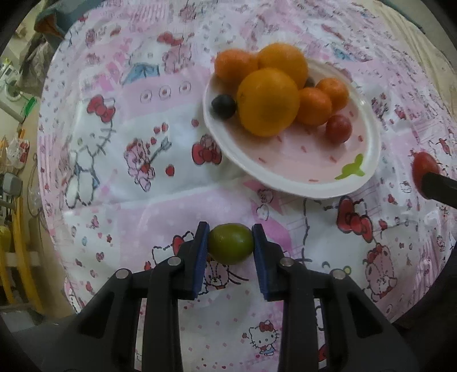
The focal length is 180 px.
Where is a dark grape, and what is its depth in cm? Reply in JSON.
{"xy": [223, 106], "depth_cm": 14.4}
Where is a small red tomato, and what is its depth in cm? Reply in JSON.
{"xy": [338, 129], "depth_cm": 14.6}
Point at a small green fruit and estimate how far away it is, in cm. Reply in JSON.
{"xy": [230, 244], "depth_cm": 10.4}
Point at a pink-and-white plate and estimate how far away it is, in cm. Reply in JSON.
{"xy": [300, 163], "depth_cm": 15.6}
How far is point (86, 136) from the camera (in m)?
0.137
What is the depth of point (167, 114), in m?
0.161
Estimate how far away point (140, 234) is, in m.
0.131
